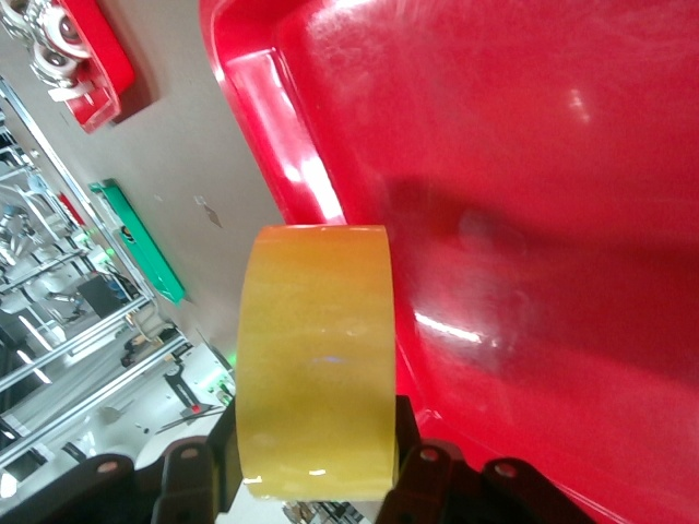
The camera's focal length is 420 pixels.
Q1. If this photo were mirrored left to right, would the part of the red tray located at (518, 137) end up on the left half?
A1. yes

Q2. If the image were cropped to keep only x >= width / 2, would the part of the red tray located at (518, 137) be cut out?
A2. no

